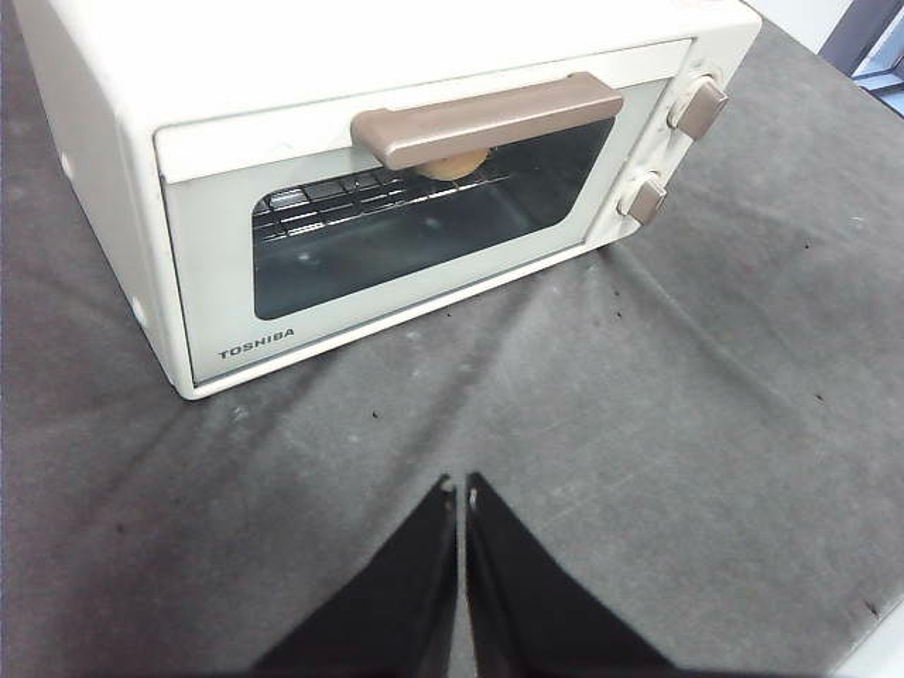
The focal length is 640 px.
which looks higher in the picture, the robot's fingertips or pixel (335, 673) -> The robot's fingertips.
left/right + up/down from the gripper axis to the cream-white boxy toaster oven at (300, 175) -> Left 6.8 centimeters, then up 4.2 centimeters.
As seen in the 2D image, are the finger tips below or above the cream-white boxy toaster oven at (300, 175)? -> Below.
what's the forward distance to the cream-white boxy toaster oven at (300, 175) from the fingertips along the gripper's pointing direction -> About 16.3 centimeters.
